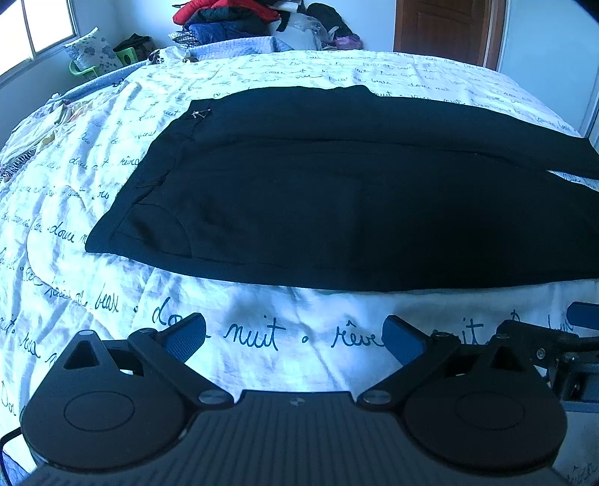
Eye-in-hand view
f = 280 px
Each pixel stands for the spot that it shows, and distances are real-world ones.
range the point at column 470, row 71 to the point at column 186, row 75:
29.2 inches
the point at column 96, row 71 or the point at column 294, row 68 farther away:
the point at column 96, row 71
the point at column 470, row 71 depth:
20.3 inches
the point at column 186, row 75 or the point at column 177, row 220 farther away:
the point at column 186, row 75
